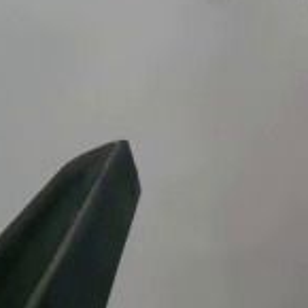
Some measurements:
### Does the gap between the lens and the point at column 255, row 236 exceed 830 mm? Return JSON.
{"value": false}

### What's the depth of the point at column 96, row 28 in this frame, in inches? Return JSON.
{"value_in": 18.4}

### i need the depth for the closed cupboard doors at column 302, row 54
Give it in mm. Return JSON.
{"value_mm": 456}

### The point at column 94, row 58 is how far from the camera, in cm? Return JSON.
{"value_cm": 48.1}

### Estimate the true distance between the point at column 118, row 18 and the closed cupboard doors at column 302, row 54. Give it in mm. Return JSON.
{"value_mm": 118}

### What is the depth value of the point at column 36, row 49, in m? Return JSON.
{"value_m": 0.485}

